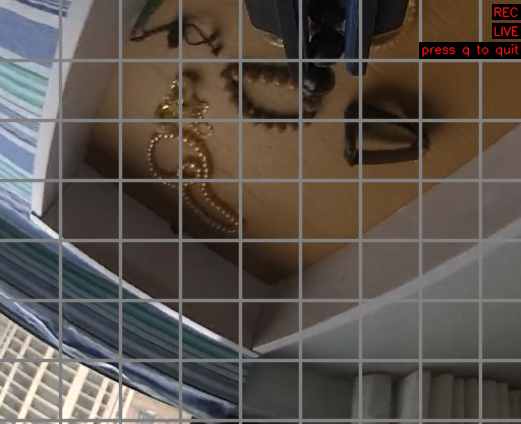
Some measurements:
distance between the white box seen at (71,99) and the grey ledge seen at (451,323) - 53.1 cm
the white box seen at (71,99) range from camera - 26.3 cm
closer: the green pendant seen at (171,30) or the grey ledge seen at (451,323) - The green pendant
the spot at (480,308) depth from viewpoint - 44.7 cm
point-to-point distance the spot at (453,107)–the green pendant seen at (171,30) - 22.9 cm
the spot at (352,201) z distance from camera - 35.5 cm
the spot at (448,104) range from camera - 25.7 cm
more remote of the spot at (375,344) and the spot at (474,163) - The spot at (375,344)
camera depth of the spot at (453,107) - 25.8 cm
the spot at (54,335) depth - 63.4 cm
